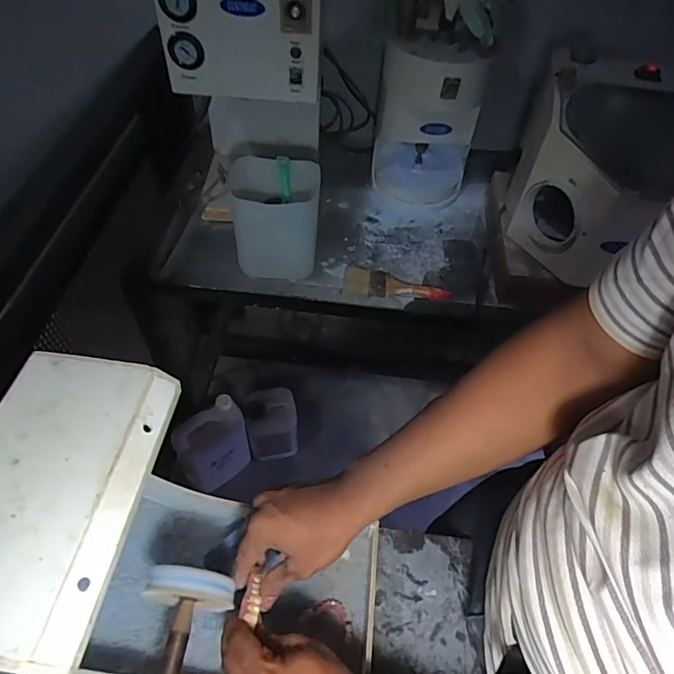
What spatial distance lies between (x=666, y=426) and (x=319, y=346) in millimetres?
1249

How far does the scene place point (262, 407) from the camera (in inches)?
51.12

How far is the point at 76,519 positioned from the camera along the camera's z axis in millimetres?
287

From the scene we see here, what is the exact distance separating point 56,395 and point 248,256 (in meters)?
0.553

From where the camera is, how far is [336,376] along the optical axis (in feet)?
5.141

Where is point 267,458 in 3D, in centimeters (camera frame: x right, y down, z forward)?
(-20.3, 35.1, 139.5)

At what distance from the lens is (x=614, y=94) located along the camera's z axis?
731 mm

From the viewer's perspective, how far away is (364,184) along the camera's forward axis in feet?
3.621

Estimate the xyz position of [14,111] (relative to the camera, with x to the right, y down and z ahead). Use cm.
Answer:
(-55.9, -39.1, 83.4)

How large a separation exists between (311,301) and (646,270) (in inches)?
23.85

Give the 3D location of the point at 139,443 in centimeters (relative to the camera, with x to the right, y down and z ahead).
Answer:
(-13.5, 7.2, 32.7)

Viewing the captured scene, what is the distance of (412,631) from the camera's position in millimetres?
552

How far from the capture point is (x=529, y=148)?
2.866 feet

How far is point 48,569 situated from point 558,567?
30.4cm

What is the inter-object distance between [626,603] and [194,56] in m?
0.846

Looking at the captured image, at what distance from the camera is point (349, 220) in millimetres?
1029

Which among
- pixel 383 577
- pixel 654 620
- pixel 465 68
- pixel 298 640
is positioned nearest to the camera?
pixel 654 620

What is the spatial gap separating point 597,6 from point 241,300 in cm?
92.6

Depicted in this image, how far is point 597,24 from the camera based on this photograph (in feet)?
3.292

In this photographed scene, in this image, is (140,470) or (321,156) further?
(321,156)

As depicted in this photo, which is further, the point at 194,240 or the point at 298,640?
the point at 194,240

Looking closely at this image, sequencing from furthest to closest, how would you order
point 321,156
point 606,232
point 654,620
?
point 321,156
point 606,232
point 654,620
